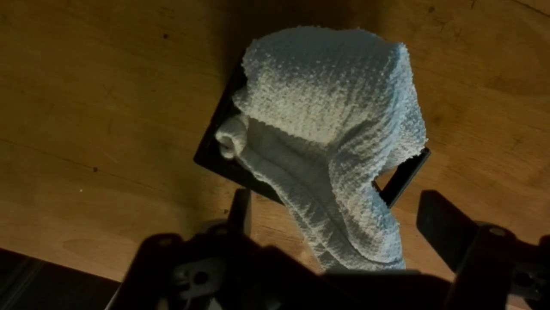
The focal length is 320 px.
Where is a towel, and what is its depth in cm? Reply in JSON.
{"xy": [327, 128], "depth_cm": 18.1}
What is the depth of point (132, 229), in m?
0.384
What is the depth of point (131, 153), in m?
0.348
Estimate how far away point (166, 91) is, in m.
0.323
